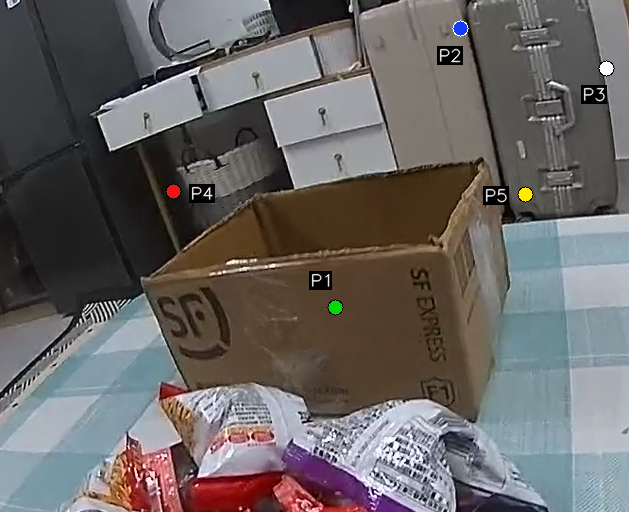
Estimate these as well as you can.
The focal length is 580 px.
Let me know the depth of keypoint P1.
~0.30 metres

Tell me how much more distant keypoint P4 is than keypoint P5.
~0.54 metres

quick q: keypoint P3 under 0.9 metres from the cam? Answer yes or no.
no

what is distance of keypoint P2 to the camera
~1.57 metres

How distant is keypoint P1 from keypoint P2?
~1.51 metres

